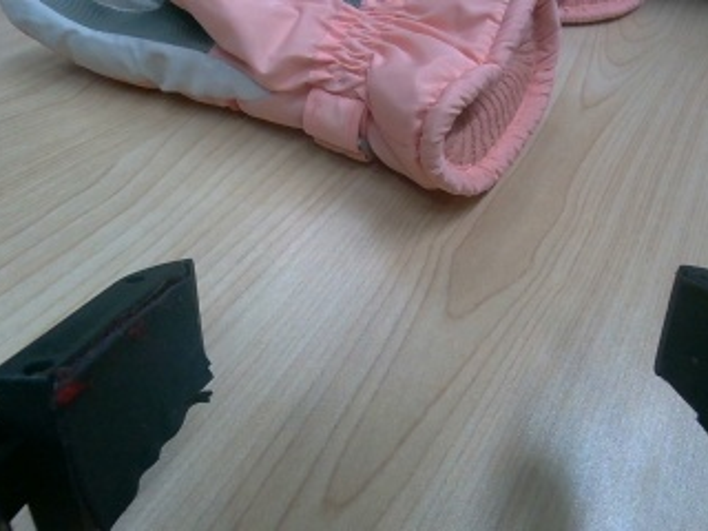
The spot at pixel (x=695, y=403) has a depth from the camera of 80mm.
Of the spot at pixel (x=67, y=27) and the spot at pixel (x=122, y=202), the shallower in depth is the spot at pixel (x=122, y=202).
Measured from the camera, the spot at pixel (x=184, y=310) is 84mm away.
